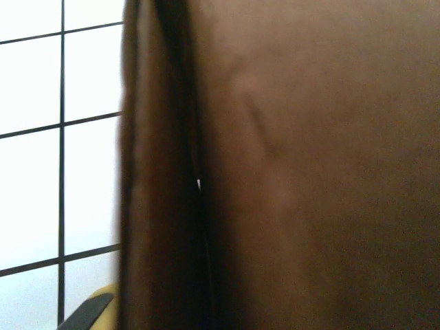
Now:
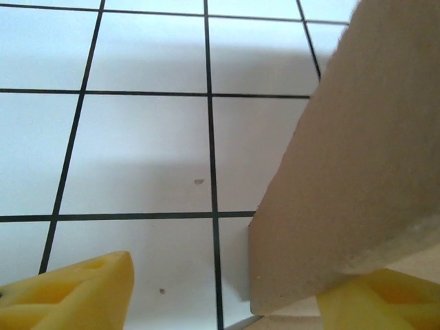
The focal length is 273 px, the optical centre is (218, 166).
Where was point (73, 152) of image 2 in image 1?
[66, 189]
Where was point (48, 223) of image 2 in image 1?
[56, 266]
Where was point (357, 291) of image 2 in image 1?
on the gripper
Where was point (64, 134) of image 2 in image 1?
[53, 172]
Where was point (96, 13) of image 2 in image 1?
[58, 36]
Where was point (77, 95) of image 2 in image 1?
[57, 129]
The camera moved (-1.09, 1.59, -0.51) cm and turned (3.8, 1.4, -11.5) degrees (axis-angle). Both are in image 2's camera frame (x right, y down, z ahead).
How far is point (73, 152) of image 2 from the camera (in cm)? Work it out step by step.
Same point in image 1: (66, 189)
Lens distortion: small
Without the rotation = (66, 189) rotated by (-3.8, -1.4, 11.5) degrees = (53, 176)
Parallax in y = 176 - 152 = 24 px
Pixels from centre = 176 - 166 = 10 px
Depth = (focal length · move down - pixels from centre · move ahead) / parallax = (273 · 1.59 - 10 · (-0.51)) / 24 = (434.07 - (-5.1)) / 24 = 439.17 / 24 = 18.3 cm
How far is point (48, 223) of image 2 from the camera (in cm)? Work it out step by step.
Same point in image 1: (56, 266)
Lens distortion: small
Without the rotation = (56, 266) rotated by (-3.8, -1.4, 11.5) degrees = (24, 252)
Parallax in y = 252 - 223 = 29 px
Pixels from centre = 252 - 166 = 86 px
Depth = (focal length · move down - pixels from centre · move ahead) / parallax = (273 · 1.59 - 86 · (-0.51)) / 29 = (434.07 - (-43.86)) / 29 = 477.93 / 29 = 16.5 cm
